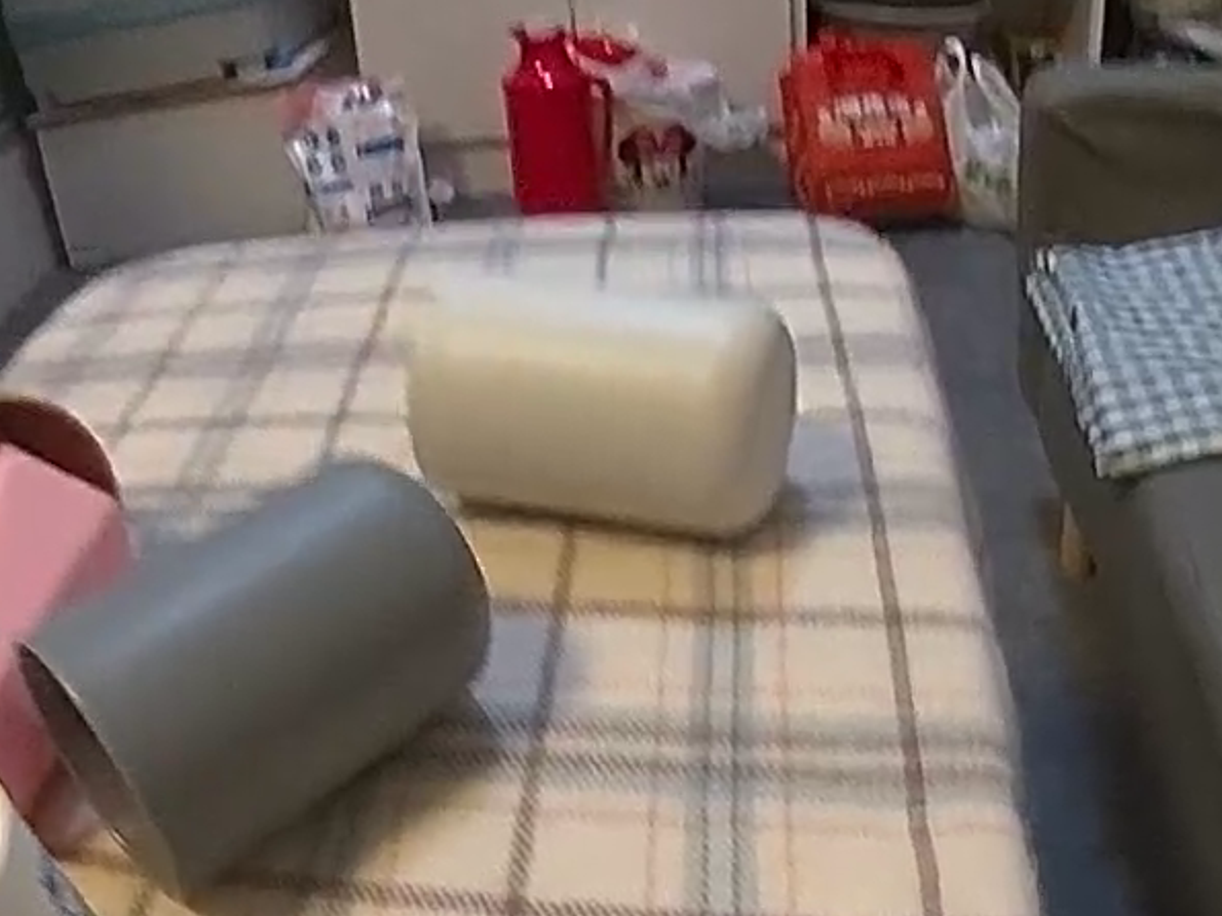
[request] If the camera pans steadily, which direction, right or left, keeps the grey cup in view the longest?
[reply] left
[request] Suppose a toy car drives from the grey cup straight to the photo's right side. Does it have to cross the middle of the photo?
[reply] yes
